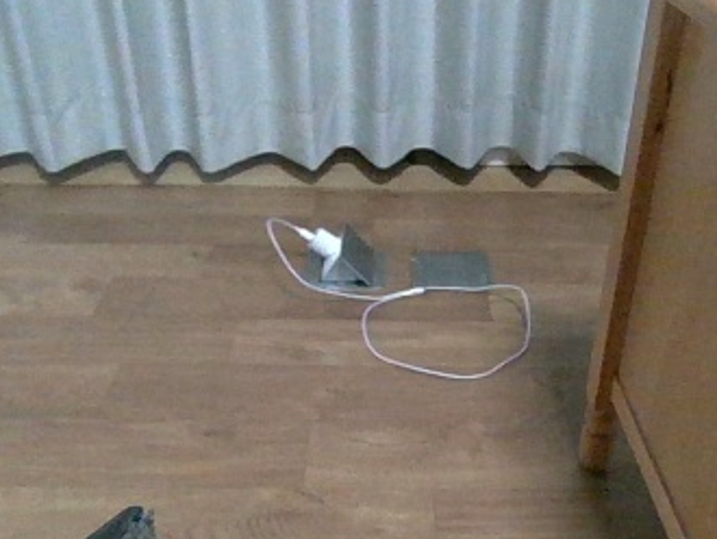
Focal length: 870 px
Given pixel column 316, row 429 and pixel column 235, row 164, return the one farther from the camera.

pixel column 235, row 164

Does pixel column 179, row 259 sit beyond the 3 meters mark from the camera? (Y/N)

N

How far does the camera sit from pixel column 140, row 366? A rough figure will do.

1.1 meters

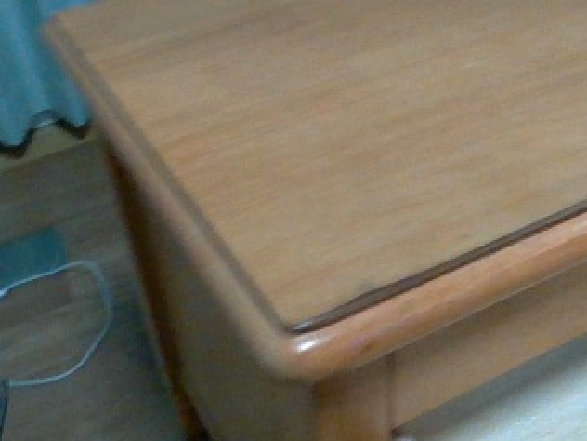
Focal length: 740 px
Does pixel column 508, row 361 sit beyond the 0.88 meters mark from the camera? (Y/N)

N

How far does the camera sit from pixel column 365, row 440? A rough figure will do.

0.3 meters

